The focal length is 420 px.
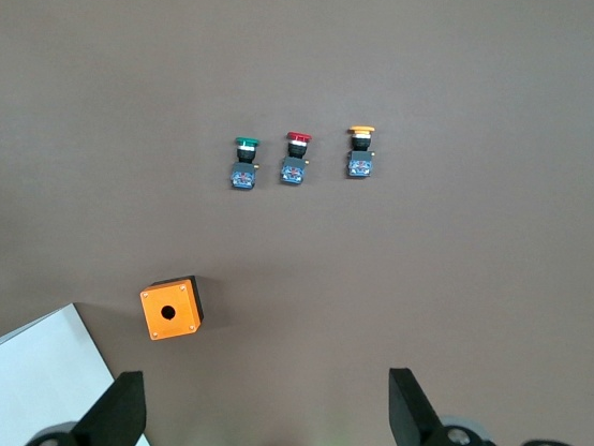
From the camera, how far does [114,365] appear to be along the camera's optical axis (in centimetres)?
70.4

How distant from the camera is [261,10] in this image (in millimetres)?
643

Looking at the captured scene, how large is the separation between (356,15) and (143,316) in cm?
59.9

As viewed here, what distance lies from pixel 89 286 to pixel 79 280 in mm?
19

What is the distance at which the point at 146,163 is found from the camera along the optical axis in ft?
2.194

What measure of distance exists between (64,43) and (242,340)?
0.557 meters

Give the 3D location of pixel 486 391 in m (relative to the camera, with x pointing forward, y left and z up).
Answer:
(0.721, -0.331, -0.296)

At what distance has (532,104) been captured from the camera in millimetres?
666

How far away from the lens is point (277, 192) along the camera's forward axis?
0.677 metres

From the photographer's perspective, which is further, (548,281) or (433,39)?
(548,281)

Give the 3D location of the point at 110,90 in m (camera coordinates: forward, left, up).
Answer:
(0.655, 0.296, 0.211)

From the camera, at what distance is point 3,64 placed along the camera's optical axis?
2.125 feet

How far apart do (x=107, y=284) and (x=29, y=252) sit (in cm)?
14.0

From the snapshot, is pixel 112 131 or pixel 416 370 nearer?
pixel 112 131

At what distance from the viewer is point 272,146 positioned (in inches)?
26.34

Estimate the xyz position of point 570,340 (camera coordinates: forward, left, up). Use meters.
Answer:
(0.712, -0.474, -0.203)

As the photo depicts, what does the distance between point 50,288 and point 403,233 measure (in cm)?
59.7

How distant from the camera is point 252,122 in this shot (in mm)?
664

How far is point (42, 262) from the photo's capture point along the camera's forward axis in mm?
683

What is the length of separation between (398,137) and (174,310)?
0.448 m
